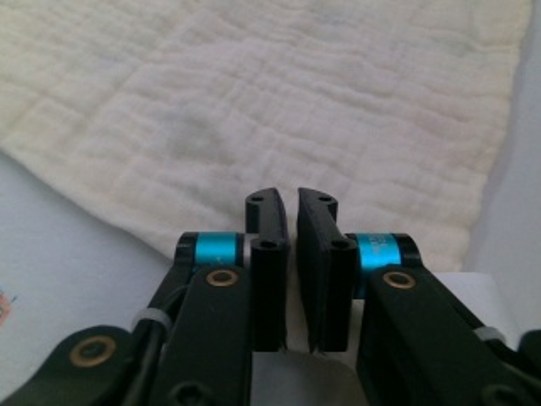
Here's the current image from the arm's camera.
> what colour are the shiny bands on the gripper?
they're a bright metallic blue.
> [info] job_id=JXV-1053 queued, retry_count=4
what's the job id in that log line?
the job id is JXV-1053.
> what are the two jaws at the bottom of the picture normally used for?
they're used for gripping and picking things up.
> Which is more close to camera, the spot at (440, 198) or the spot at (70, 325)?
The spot at (70, 325)
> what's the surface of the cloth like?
it looks crinkled, with lots of soft wrinkles and a few faint smudges.
